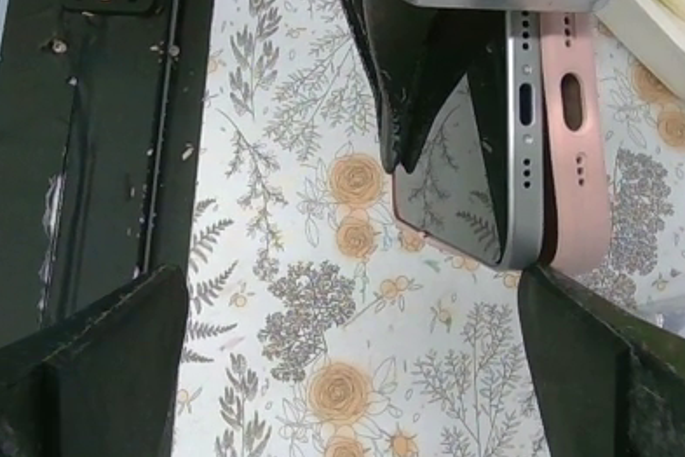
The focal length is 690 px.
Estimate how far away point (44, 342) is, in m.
0.100
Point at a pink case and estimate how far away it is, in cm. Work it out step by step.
Position in the image: (579, 171)
Endpoints: (549, 145), (601, 142)
Size in pixels = sqrt((601 - 549)^2 + (145 - 142)^2) = 52 px
Real size: about 1.1 cm
Distance from the camera = focal length * real size / size in pixels = 690 * 1.1 / 52 = 14.6 cm
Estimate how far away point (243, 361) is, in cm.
46.0
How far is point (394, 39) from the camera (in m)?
0.201
